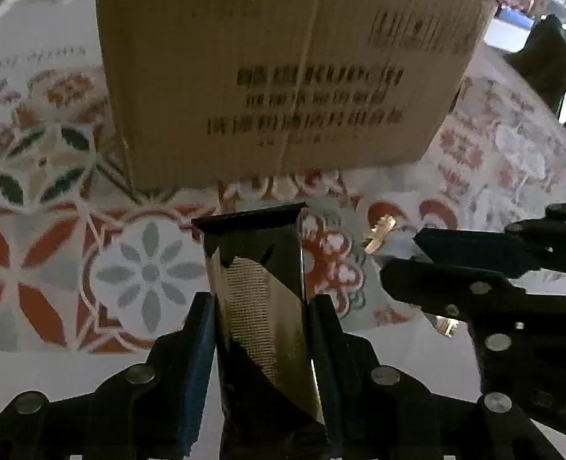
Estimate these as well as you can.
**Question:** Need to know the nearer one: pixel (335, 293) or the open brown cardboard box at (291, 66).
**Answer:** open brown cardboard box at (291, 66)

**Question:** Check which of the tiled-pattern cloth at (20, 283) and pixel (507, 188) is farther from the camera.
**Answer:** pixel (507, 188)

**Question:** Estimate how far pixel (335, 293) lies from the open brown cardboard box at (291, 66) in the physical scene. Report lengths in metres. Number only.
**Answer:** 0.131

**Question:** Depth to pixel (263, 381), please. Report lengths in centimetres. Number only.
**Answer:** 11.3

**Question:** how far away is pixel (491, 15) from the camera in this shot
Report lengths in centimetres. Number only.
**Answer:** 18.4

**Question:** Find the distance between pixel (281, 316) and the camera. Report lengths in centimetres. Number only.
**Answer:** 12.1

